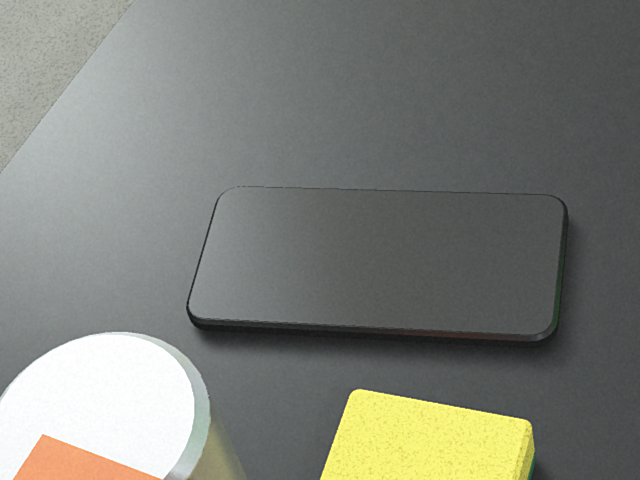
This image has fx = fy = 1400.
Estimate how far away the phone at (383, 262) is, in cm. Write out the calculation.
Actual size ≈ 15.5 cm
Endpoints: (201, 253), (563, 272)
Size in pixels = √((563 − 201)² + (272 − 253)²) = 362 px
Depth = focal length × actual size ÷ size in pixels = 1400 × 15.5 ÷ 362 = 59.9 cm
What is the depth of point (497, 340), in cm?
55.0
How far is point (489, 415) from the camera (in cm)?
50.7
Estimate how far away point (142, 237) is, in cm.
62.5
